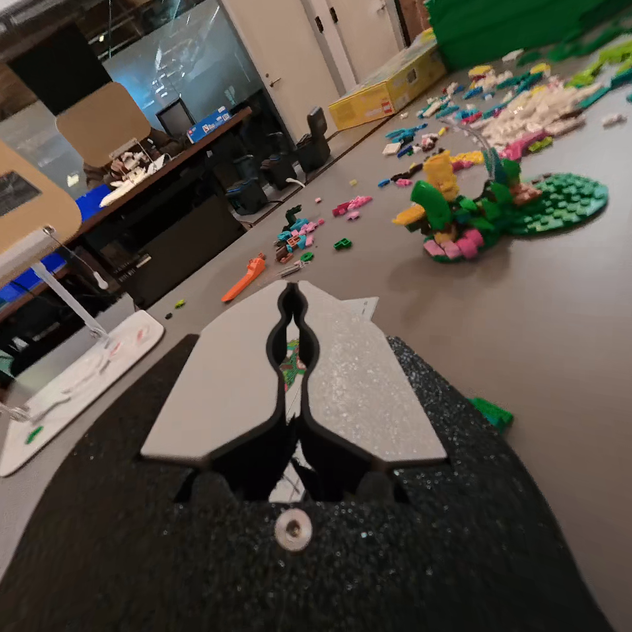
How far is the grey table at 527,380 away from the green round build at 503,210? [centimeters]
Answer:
About 12.6 centimeters apart.
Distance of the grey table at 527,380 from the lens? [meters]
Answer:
The camera is 0.161 meters from the grey table at 527,380.
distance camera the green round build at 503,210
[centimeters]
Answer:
That's 22.8 centimeters.
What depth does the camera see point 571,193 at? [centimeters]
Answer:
About 22.9 centimeters.
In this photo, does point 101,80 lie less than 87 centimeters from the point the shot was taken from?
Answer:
No
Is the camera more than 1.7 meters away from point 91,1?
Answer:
Yes
